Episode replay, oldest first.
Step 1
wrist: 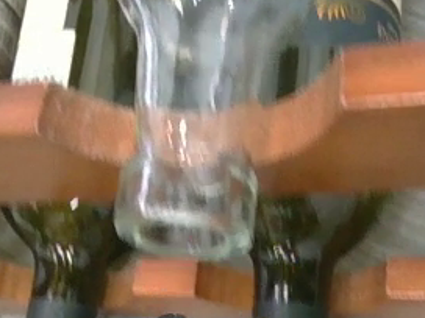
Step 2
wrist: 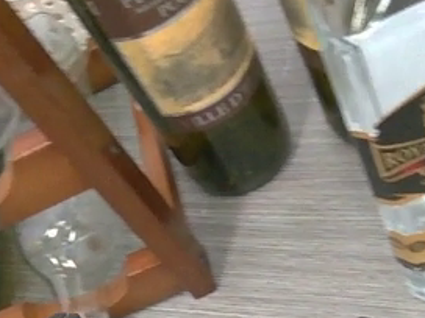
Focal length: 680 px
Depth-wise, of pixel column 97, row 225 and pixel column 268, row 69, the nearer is pixel column 97, row 225.
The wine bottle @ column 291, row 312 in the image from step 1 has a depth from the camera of 231 mm.
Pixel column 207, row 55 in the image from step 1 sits 154 mm from the camera.
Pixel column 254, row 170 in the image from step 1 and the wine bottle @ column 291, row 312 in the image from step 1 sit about 90 mm from each other.
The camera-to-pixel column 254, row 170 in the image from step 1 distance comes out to 159 mm.
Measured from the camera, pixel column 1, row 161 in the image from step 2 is 317 mm away.
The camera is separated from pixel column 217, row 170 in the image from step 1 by 147 mm.
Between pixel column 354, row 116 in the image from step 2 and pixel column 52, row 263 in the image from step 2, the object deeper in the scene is pixel column 52, row 263 in the image from step 2.
